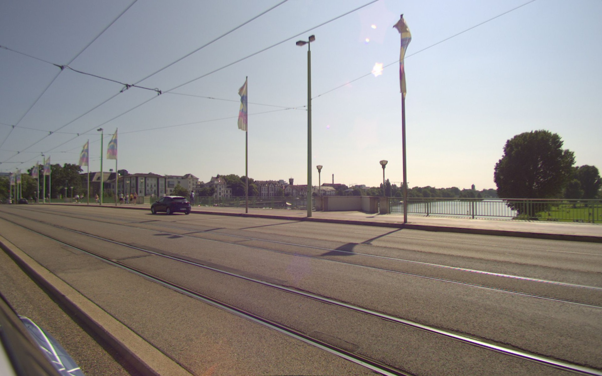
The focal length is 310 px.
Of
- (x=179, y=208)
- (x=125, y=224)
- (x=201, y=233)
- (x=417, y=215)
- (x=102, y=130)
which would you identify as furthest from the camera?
(x=102, y=130)

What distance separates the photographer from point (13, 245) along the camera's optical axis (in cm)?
851

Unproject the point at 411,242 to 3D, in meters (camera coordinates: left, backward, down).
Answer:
(-3.53, -9.59, 1.66)

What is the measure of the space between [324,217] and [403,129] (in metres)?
6.79

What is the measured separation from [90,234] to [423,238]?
37.5ft

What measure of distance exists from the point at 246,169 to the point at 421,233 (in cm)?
1418

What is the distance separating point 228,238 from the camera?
9871 millimetres

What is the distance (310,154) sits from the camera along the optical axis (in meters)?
19.1

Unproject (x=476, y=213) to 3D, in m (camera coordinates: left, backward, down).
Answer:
(-9.84, -17.07, 1.40)

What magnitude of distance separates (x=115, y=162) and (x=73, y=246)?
121 ft

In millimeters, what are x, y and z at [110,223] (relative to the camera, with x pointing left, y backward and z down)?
(9254, -15558, 1748)

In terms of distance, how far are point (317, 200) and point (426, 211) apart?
8185mm

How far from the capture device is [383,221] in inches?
618

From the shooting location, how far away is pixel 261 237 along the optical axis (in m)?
9.85

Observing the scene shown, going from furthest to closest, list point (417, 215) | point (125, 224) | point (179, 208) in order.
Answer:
point (179, 208)
point (417, 215)
point (125, 224)

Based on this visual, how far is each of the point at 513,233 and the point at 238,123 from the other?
17155 mm

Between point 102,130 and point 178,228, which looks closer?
point 178,228

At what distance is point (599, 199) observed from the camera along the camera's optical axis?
45.8ft

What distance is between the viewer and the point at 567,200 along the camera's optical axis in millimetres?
14694

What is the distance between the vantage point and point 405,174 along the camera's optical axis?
15.0m

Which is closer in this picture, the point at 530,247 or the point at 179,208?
the point at 530,247

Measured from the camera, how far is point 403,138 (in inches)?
594

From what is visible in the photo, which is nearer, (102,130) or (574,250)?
(574,250)
